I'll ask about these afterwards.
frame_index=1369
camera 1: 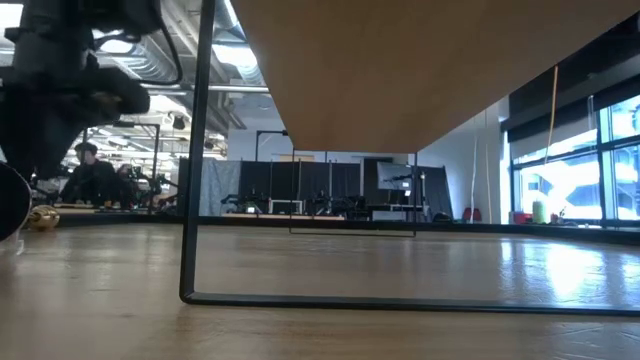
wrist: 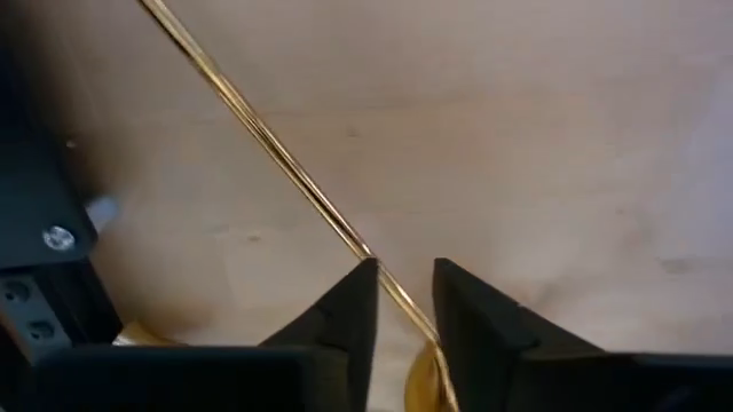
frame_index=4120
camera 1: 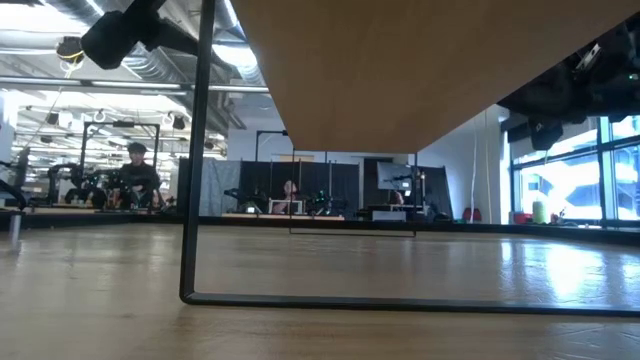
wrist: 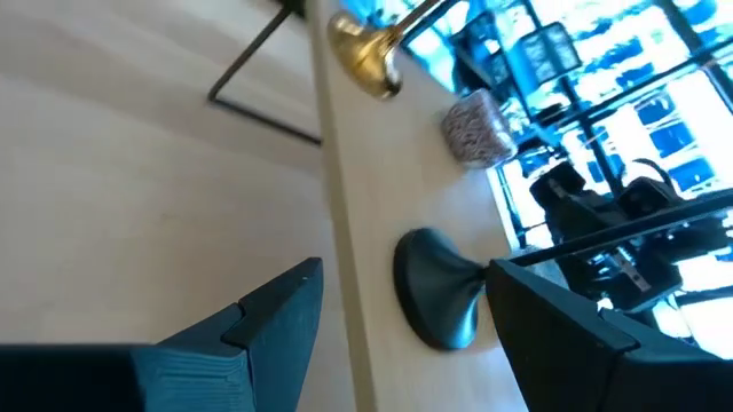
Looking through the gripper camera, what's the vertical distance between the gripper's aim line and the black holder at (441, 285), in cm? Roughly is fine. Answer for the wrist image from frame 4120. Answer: Down by 4 cm
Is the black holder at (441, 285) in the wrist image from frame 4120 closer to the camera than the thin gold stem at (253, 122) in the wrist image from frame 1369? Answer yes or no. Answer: No
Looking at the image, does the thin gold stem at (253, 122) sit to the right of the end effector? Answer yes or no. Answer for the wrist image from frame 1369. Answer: No
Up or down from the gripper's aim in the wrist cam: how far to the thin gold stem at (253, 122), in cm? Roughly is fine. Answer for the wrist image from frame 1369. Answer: Up by 4 cm
